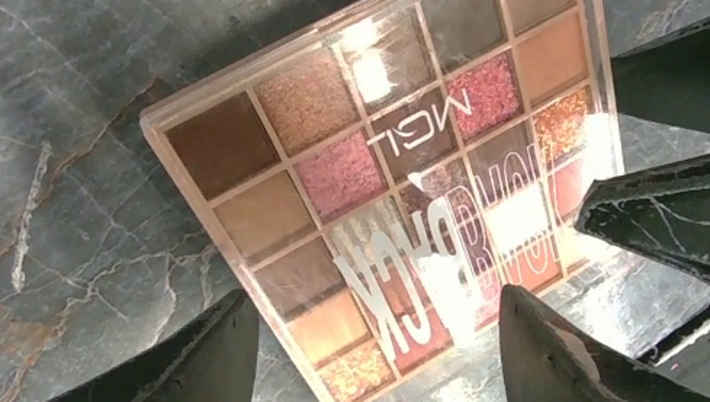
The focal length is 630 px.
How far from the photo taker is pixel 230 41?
0.470ft

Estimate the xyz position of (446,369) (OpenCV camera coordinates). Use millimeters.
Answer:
(27, 49, 181)

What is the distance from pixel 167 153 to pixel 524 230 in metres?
0.098

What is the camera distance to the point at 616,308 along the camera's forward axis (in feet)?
0.728

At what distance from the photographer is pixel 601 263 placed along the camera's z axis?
0.691 feet

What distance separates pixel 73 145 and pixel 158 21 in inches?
1.28

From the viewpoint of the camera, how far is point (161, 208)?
5.87 inches

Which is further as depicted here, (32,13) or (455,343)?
(455,343)

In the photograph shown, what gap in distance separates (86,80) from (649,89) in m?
0.132

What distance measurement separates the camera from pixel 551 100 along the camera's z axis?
0.159m

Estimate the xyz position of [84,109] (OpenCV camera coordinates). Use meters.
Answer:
(-0.057, -0.019, 0.136)

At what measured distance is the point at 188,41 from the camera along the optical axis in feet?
0.459

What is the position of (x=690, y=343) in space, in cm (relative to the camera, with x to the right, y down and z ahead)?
(13.6, 5.8, 24.5)

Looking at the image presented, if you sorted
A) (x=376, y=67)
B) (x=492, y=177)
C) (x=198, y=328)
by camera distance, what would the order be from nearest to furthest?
(x=198, y=328) < (x=376, y=67) < (x=492, y=177)

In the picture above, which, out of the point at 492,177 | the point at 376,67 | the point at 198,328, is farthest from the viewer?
the point at 492,177

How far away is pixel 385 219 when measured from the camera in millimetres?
155

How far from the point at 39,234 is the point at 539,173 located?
0.403 feet

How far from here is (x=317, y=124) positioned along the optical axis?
0.140m

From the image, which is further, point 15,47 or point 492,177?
point 492,177

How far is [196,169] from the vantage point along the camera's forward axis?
5.27 inches

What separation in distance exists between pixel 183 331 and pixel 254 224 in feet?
0.116
